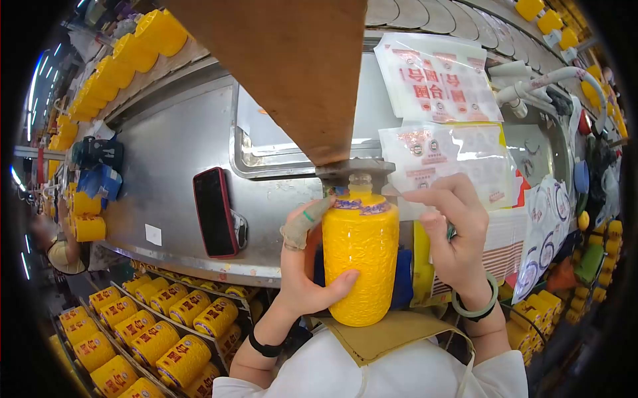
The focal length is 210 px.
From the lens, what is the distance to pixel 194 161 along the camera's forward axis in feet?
1.223

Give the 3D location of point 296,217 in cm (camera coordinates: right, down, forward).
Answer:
(-3.0, 2.7, 21.1)

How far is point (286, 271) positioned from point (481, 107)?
46.2 cm

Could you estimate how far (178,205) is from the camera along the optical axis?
0.375 metres

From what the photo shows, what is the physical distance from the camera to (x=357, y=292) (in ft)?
0.677

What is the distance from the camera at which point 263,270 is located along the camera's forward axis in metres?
0.347

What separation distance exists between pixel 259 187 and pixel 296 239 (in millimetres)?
181

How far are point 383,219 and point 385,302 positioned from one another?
11.4 cm

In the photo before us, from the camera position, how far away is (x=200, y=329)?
391mm

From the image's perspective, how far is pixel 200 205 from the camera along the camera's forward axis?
347mm

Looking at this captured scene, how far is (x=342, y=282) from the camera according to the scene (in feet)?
0.636

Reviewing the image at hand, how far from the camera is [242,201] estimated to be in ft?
1.169

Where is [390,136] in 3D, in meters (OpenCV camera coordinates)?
(0.106, -0.091, 0.314)

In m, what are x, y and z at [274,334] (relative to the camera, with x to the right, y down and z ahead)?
(-0.077, 0.216, 0.250)

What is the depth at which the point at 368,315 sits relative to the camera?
0.213 m
